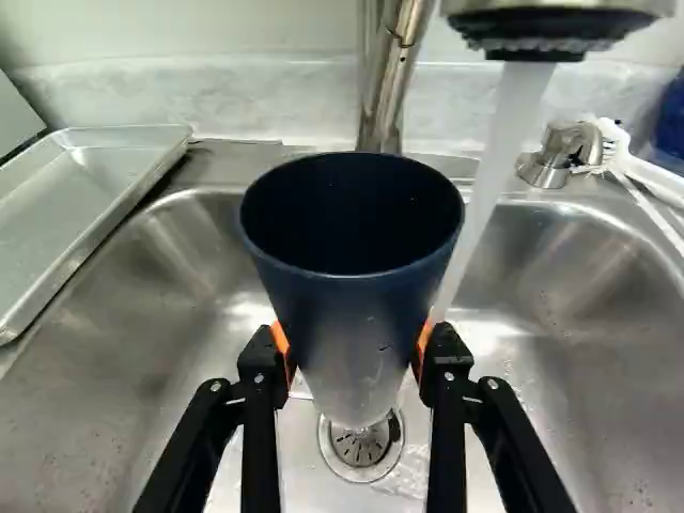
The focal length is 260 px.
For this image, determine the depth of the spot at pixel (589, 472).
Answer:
approx. 269 mm
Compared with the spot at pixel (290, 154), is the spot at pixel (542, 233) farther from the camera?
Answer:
nope
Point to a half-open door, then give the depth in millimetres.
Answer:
I can't answer that: there isn't a half-open door in the photo.
